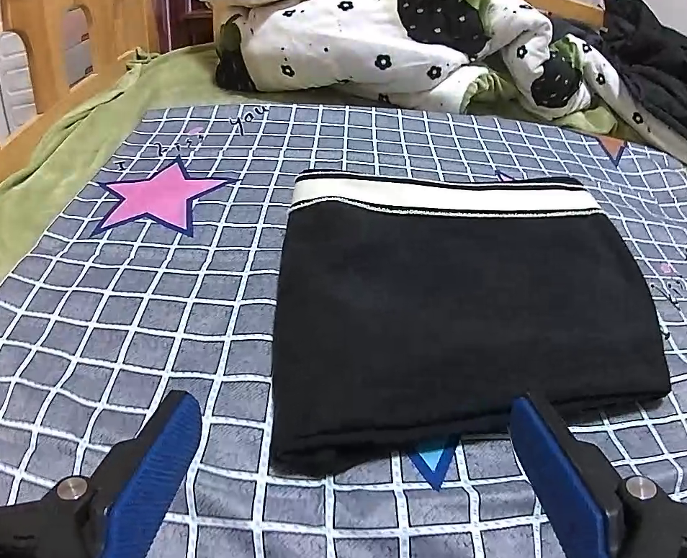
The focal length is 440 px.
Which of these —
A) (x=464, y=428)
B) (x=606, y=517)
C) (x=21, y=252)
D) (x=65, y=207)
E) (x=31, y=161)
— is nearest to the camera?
(x=606, y=517)

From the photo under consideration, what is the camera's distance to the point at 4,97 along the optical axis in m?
1.11

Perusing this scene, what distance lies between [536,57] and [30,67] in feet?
2.85

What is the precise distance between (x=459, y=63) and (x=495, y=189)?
0.39 meters

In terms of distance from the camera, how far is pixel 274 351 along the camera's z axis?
30.6 centimetres

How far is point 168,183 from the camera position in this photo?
51.6cm

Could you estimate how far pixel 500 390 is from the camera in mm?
273

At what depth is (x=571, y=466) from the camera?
0.248ft

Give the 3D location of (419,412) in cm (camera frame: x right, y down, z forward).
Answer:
(4.6, 8.2, 26.2)

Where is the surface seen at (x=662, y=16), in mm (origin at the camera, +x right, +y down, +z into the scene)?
(1452, -1209, 1364)

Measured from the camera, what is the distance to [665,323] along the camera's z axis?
14.73 inches

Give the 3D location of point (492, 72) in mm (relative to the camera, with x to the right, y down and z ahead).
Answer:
(269, -378, 715)

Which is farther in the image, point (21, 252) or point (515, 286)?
point (21, 252)

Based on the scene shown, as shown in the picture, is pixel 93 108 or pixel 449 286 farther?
pixel 93 108

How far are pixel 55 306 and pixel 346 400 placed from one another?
0.28 meters

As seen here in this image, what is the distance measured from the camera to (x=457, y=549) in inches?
8.19

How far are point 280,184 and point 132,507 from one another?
0.48 metres

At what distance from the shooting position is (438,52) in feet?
2.19

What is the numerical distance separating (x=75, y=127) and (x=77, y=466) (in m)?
0.63

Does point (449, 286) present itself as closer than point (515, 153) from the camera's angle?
Yes

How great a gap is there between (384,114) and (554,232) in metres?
0.40

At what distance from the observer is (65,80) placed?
0.65 metres

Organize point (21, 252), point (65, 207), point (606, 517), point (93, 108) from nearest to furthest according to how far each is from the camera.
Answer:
1. point (606, 517)
2. point (21, 252)
3. point (65, 207)
4. point (93, 108)
